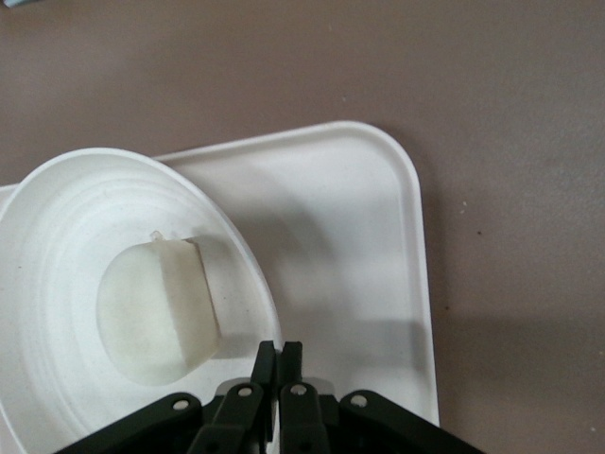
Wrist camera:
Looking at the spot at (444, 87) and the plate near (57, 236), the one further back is the plate near (57, 236).
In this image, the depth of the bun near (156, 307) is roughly 6.3 inches.
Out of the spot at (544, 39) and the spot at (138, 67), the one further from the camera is the spot at (138, 67).
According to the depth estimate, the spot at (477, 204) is 6.1 inches from the camera.
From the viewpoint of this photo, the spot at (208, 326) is 7.0 inches away.
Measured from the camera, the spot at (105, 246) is 7.9 inches away.
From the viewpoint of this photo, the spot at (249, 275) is 7.1 inches away.
